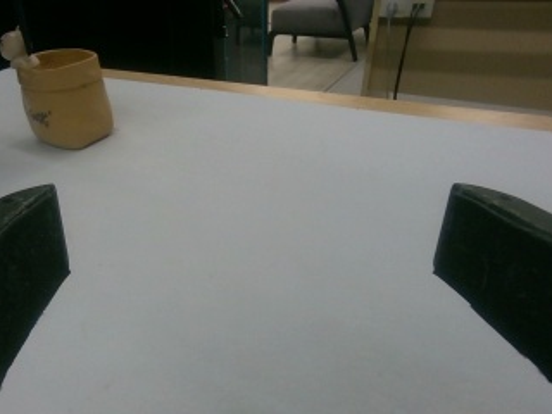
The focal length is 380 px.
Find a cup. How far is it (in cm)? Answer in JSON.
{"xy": [66, 97], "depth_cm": 33.2}
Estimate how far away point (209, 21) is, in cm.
150.5
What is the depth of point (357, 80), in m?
2.723
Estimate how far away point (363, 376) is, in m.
0.156
